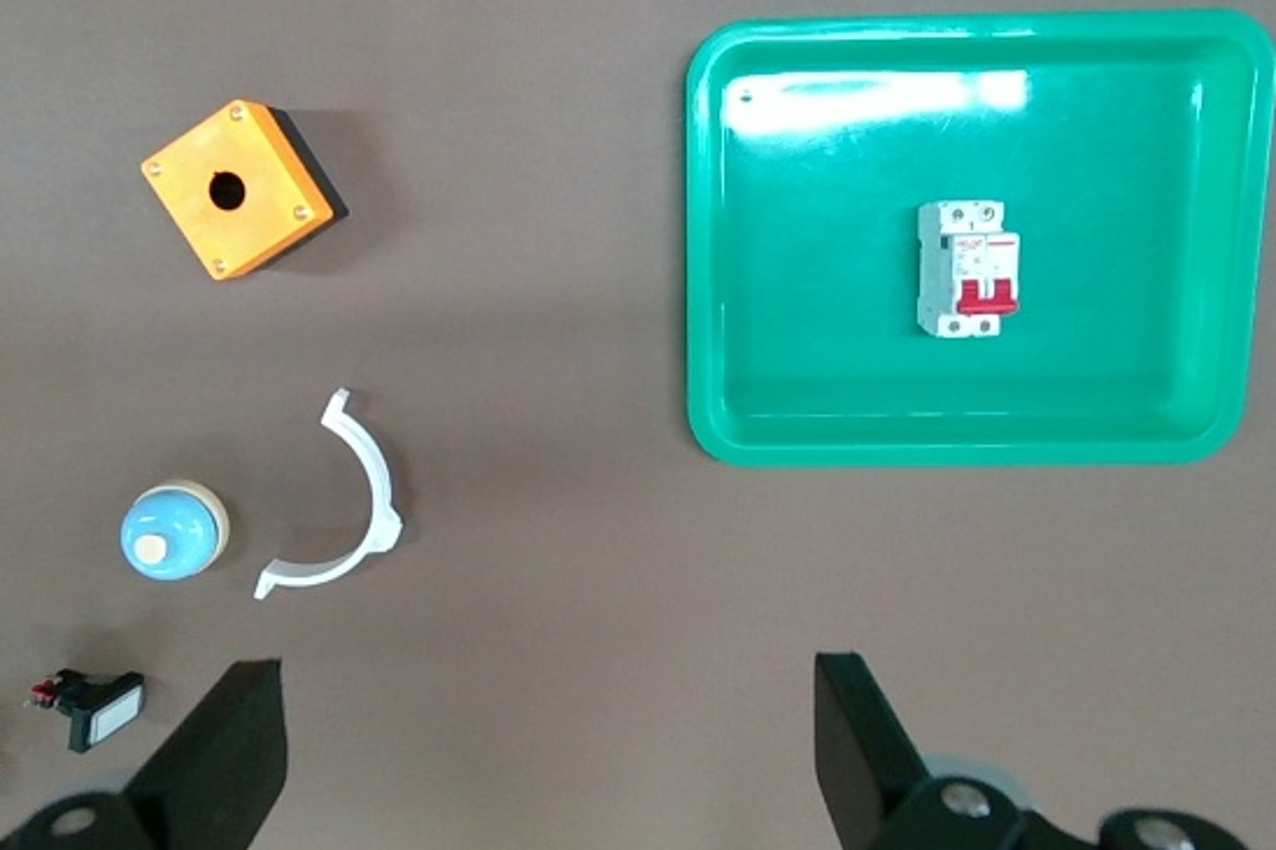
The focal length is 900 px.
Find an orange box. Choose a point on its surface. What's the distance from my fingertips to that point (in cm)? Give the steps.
Where the fingertips would meet: at (548, 671), depth ≈ 16.4 cm
Orange box: at (243, 187), depth ≈ 51.8 cm
Ahead = object depth - fingertip depth = 51.8 - 16.4 = 35.4 cm
Right of the fingertips ≈ -20.0 cm
Down from the fingertips ≈ -15.0 cm
Distance = √(ahead² + right² + down²) = √(35.4² + (-20.0)² + (-15.0)²) = 43.3 cm
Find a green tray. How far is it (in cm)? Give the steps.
Location: (1118, 129)
Opposite edges: (688, 237), (1258, 237)
Span in the image = 1258 - 688 = 570 px
Real span ≈ 33.5 cm
Distance from the camera = focal length · real span / span in the image = 900 · 33.5 / 570 = 52.9 cm
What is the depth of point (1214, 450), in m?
0.54
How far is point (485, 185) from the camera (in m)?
0.56
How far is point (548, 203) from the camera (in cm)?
56.1
